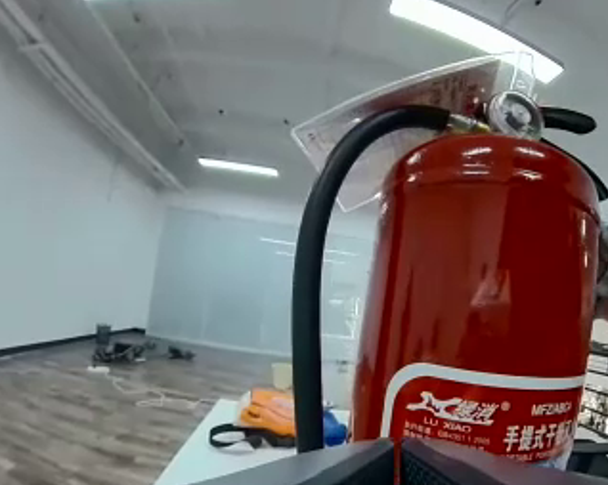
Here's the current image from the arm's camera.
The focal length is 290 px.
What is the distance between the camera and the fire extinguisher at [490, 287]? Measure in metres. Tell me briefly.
Maybe 0.09 metres.
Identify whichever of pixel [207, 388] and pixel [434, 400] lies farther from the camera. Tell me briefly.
It's pixel [207, 388].
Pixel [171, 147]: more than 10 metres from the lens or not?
no
